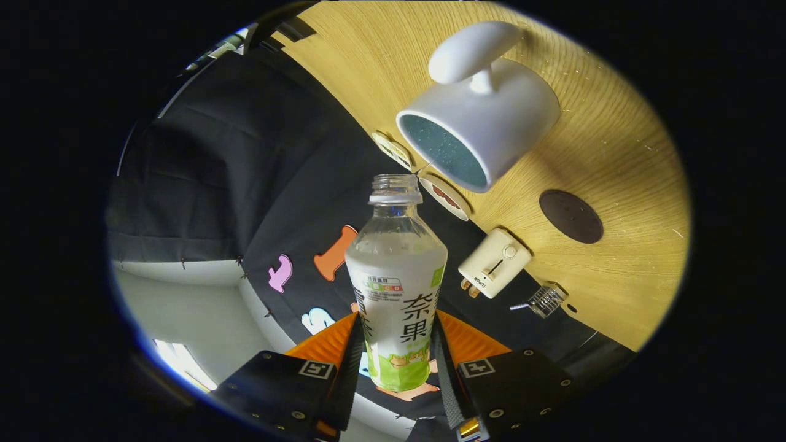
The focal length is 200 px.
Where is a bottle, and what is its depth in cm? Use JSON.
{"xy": [397, 288], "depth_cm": 9.5}
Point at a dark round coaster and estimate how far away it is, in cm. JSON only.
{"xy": [571, 216], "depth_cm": 19.8}
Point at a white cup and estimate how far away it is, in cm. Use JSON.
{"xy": [485, 120], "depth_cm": 9.0}
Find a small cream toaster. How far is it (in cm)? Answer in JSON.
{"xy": [494, 262], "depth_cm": 44.8}
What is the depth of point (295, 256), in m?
1.031
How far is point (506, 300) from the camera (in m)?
0.661
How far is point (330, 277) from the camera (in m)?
0.921
